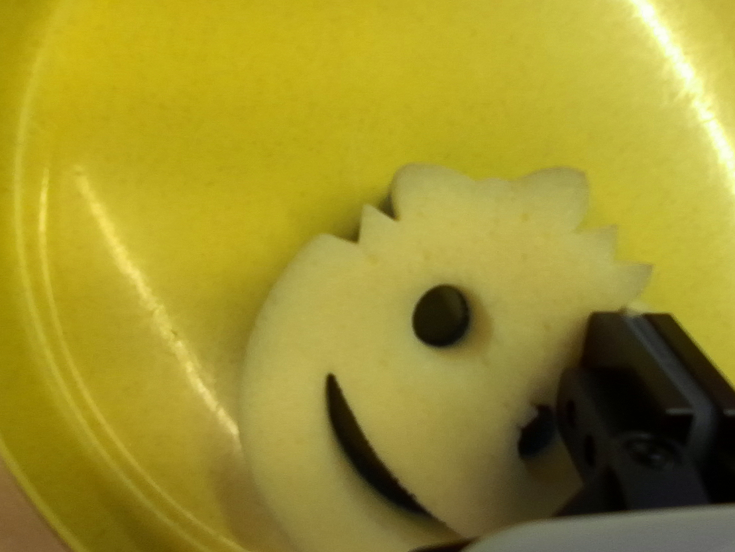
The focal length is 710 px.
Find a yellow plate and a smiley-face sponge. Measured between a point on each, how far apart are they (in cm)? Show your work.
Yellow plate: at (108, 119), depth ~ 18.7 cm
Smiley-face sponge: at (346, 332), depth ~ 15.7 cm
Difference across the image ~ 8.6 cm
Depth difference = 18.7 - 15.7 = 3.0 cm
Total distance = sqrt(difference across the image**2 + depth difference**2) = sqrt(8.6**2 + 3.0**2) = 9.1 cm
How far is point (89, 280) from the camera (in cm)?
19.2
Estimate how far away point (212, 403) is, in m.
0.20
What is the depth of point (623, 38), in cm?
18.3
